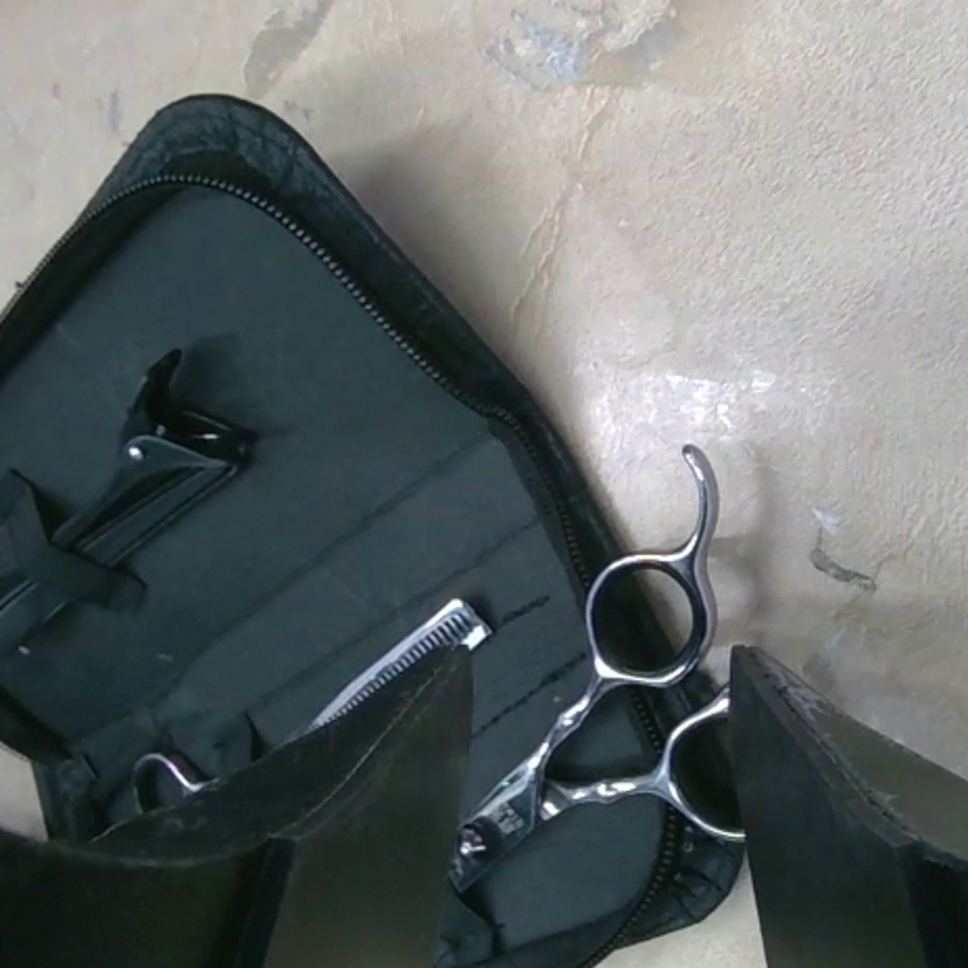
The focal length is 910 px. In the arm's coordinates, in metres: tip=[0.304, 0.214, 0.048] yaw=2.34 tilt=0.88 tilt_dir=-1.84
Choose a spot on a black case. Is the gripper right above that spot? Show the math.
Black case: pixel (409, 501)
Going straight down, the gripper lands at: (675, 640)
Offset right in the image: about -0.064 m
Offset up in the image: about 0.024 m
Image right, in the arm's axes = (cos(yaw), sin(yaw)) = (cos(2.34), sin(2.34)) = (-0.696, 0.718)
Image up, in the arm's axes = (-sin(yaw), cos(yaw)) = (-0.718, -0.696)
Move = offset right * image right + offset up * image up = -0.064 * (-0.696, 0.718) + 0.024 * (-0.718, -0.696) = (0.027, -0.063) m
New position = tip + move = (0.304, 0.214) + (0.027, -0.063) = (0.331, 0.151) m
Length of the move = sqrt(0.027^2 + (-0.063)^2) = 0.069 m
Lined up (within 0.02 m)? 0.069 >= 0.02, so no
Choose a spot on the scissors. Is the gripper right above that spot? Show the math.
Scissors: pixel (526, 802)
Going straight down, the gripper lands at: (675, 640)
Offset right in the image: about -0.032 m
Offset up in the image: about -0.037 m
Image right, in the arm's axes = (cos(yaw), sin(yaw)) = (cos(2.34), sin(2.34)) = (-0.696, 0.718)
Image up, in the arm's axes = (-sin(yaw), cos(yaw)) = (-0.718, -0.696)
Move = offset right * image right + offset up * image up = -0.032 * (-0.696, 0.718) + (-0.037) * (-0.718, -0.696) = (0.049, 0.003) m
New position = tip + move = (0.304, 0.214) + (0.049, 0.003) = (0.353, 0.217) m
Length of the move = sqrt(0.049^2 + 0.003^2) = 0.049 m
Lined up (within 0.02 m)? 0.049 >= 0.02, so no
